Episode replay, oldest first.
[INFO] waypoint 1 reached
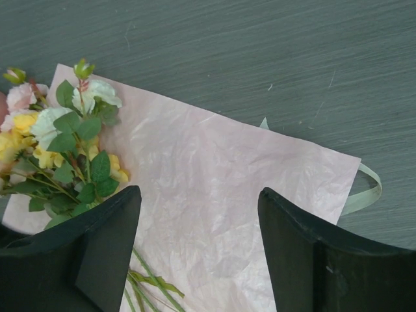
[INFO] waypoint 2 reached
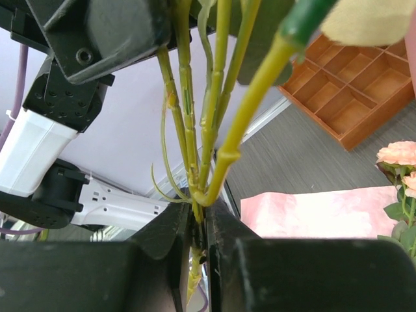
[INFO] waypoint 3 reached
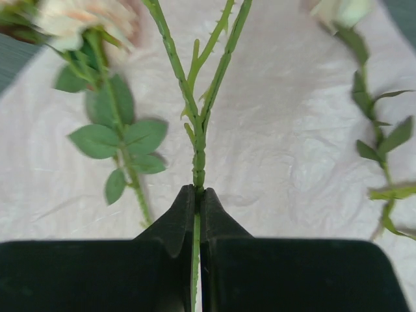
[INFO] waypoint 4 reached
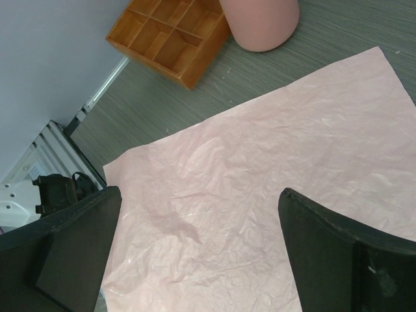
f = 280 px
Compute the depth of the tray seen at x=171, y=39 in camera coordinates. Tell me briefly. It's 57.6 centimeters away.
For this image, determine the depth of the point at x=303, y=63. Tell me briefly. About 48.5 centimeters.
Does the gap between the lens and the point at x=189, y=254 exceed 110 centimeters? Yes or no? no
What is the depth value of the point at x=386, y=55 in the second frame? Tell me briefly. I'd estimate 53.0 centimeters.
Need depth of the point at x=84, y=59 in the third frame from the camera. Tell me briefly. 24.8 centimeters, roughly.
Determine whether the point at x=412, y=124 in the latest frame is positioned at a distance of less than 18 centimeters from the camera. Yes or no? no
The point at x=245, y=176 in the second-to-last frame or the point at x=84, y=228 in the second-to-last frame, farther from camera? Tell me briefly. Probably the point at x=84, y=228 in the second-to-last frame.
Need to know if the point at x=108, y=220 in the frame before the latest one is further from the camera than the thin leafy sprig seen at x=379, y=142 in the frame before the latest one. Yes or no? yes
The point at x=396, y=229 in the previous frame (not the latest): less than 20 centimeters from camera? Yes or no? no
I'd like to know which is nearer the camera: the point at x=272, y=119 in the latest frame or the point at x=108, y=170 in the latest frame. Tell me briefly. The nearer one is the point at x=272, y=119 in the latest frame.
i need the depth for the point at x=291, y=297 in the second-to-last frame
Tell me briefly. Approximately 3.0 centimeters.
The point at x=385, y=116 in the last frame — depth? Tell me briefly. 40.8 centimeters, roughly.
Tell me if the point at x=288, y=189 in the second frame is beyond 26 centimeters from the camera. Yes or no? yes
